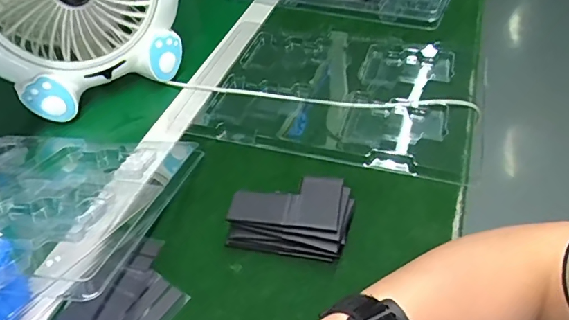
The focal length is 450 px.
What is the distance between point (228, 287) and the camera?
37.8 centimetres

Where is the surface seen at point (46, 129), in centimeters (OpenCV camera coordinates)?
(-30.3, -3.9, 58.0)

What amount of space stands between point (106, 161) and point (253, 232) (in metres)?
0.192

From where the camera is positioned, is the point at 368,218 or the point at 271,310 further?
the point at 368,218

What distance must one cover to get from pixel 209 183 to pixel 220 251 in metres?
0.092

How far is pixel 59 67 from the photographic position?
1.732 ft

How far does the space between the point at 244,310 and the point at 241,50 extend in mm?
388

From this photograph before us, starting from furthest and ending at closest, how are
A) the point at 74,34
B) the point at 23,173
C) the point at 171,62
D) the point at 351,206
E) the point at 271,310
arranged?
the point at 171,62, the point at 74,34, the point at 23,173, the point at 351,206, the point at 271,310

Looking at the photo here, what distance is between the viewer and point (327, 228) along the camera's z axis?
1.231 feet

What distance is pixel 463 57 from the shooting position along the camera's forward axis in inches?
25.61

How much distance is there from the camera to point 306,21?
72.9 centimetres

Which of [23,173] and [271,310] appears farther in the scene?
[23,173]

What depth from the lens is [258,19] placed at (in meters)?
0.723

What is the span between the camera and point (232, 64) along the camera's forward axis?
0.615m

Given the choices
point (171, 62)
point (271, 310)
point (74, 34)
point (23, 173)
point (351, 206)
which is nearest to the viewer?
point (271, 310)

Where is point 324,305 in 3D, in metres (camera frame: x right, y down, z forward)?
(0.032, 0.115, 0.359)

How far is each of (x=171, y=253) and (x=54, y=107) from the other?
0.256 meters

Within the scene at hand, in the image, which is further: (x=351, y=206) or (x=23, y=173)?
(x=23, y=173)

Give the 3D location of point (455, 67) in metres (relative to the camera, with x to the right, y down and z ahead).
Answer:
(0.233, -0.126, 0.622)

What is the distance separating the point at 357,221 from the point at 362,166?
80 mm

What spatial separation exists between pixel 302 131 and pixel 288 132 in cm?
1.6

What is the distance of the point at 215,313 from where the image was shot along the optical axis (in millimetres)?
365

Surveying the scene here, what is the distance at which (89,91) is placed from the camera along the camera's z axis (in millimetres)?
599
